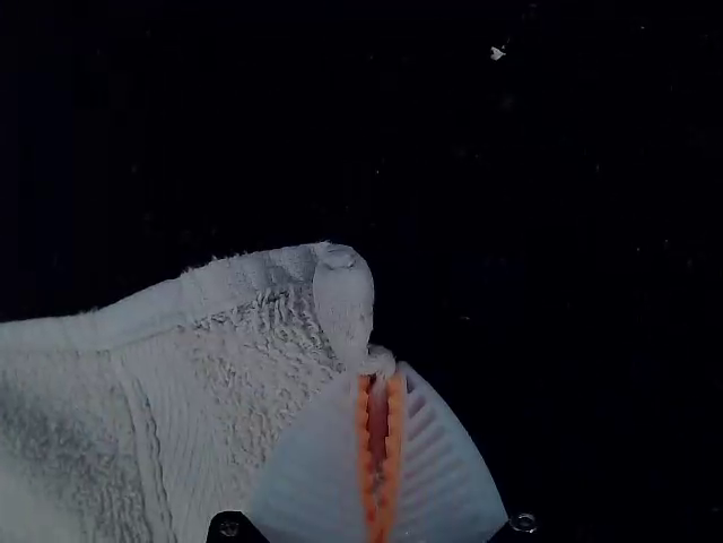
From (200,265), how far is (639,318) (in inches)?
3.36

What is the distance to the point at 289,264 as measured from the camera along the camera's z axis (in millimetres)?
119

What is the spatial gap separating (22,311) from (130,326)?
0.046 metres

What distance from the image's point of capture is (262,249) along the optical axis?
120mm

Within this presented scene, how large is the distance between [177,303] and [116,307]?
0.017 metres

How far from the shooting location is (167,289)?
0.416 feet

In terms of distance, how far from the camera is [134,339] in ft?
0.430

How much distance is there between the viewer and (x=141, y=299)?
12.9 cm

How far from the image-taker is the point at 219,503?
12.4 cm

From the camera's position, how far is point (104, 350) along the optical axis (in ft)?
0.437

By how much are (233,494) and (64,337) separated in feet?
0.186

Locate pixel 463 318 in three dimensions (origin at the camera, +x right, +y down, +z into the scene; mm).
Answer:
(16, 6, 108)

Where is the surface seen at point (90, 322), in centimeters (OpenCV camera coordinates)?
(-6.6, 0.9, 13.4)

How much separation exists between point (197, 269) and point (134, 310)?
0.064ft

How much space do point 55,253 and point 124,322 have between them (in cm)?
3.4

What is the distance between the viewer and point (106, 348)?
133mm

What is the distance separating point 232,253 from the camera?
0.400 feet

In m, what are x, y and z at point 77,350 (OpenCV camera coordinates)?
(-0.070, 0.016, 0.135)
